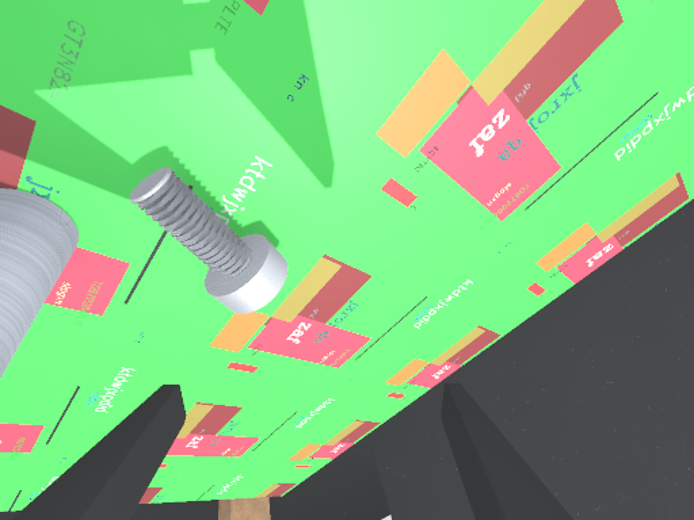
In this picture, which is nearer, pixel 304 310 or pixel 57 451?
pixel 304 310

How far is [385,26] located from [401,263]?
5.17 inches

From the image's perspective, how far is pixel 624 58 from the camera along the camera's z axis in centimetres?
16.2

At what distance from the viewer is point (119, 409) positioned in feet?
0.818

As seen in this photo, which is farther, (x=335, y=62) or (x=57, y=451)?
(x=57, y=451)

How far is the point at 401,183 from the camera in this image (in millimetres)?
178

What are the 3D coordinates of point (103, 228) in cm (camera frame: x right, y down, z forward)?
(-11.3, -1.5, 15.4)

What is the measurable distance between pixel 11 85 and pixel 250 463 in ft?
1.283

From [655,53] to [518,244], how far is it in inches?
4.71

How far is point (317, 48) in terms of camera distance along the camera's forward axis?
0.420 feet

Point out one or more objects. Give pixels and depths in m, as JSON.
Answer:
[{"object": "bolt", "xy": [214, 244], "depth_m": 0.143}]

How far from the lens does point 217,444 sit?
32.5 centimetres

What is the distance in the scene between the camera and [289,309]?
222mm

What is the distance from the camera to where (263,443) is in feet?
1.143

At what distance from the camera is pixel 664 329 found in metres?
0.403

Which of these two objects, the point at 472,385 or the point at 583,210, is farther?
the point at 472,385

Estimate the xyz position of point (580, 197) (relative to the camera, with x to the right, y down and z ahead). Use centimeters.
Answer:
(15.4, -4.2, 21.8)

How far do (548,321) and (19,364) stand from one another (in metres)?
0.589
